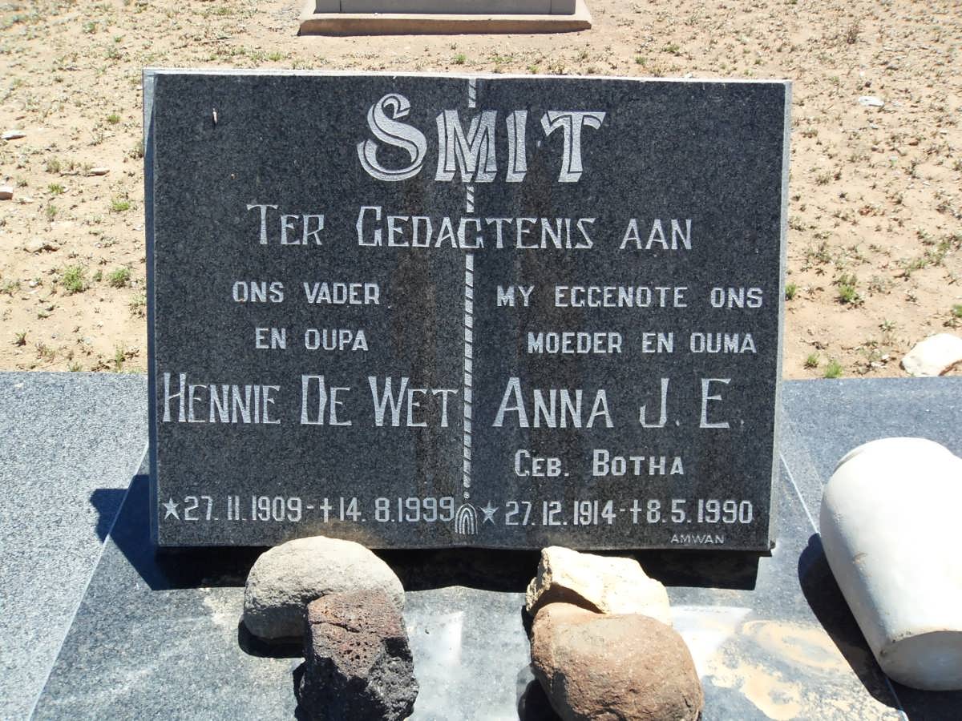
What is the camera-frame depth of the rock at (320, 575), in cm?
122.0
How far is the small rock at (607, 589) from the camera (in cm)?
123.8
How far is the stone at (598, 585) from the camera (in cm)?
123.8
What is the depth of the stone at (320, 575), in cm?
122.0
